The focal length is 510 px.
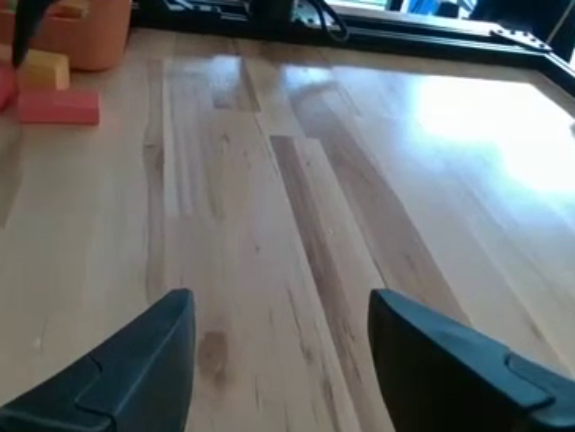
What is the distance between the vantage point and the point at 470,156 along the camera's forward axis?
0.475m

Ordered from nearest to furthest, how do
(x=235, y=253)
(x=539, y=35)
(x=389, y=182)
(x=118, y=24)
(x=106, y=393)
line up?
(x=106, y=393) → (x=235, y=253) → (x=389, y=182) → (x=118, y=24) → (x=539, y=35)

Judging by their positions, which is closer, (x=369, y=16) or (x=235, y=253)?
(x=235, y=253)

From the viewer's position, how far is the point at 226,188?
361mm

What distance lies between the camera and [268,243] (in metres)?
0.325

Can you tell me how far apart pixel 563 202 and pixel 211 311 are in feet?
1.059

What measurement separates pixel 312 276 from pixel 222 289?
0.186 feet

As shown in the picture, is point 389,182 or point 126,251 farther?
point 389,182

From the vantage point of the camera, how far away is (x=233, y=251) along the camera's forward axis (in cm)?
31.3

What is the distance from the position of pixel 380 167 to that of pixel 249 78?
17.4cm

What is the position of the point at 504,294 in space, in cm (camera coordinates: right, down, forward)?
(13.5, 4.9, 33.6)

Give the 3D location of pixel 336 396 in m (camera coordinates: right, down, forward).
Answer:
(0.023, 0.086, 0.248)

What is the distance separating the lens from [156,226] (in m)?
0.315

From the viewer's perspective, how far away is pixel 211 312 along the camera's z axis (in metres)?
0.271

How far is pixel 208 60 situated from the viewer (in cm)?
53.1

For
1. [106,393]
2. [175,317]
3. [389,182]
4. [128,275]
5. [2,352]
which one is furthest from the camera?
[389,182]

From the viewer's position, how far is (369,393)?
0.834 ft

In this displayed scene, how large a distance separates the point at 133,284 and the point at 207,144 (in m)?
0.160

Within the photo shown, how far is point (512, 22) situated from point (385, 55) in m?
2.480

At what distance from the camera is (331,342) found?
0.898 ft

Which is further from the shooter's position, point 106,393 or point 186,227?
point 186,227

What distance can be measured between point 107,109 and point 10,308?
0.709 feet

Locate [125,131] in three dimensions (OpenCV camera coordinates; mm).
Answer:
(-127, -66, 392)
